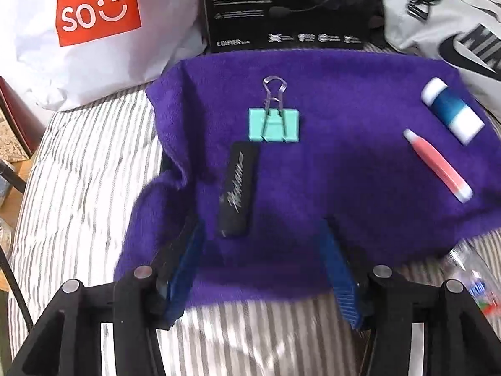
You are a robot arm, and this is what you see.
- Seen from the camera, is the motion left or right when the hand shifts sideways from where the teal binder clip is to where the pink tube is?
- Right
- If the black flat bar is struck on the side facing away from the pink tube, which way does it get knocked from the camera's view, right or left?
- Right
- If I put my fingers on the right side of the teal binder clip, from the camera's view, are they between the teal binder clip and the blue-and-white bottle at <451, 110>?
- Yes
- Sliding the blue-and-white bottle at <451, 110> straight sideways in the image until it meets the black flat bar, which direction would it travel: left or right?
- Left
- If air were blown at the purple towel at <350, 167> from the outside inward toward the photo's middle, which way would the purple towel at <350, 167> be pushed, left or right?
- Left
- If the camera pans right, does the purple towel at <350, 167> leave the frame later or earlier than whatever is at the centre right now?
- Later
